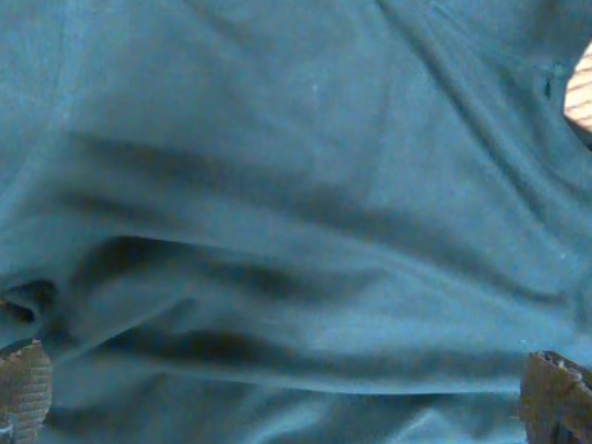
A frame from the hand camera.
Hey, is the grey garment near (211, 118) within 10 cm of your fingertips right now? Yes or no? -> no
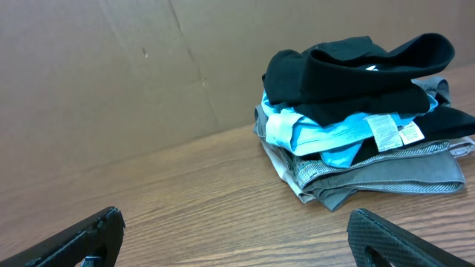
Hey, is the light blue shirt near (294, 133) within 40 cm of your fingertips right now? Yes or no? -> yes
